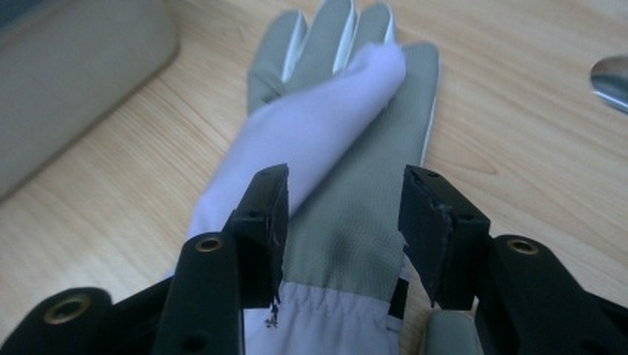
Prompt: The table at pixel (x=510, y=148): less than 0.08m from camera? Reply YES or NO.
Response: NO.

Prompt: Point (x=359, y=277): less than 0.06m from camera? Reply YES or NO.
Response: NO.

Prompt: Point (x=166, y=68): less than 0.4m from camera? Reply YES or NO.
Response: YES.

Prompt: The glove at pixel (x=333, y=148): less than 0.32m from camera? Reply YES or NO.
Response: YES.

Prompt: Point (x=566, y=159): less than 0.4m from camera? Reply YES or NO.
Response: YES.

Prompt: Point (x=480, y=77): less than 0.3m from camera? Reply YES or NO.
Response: YES.

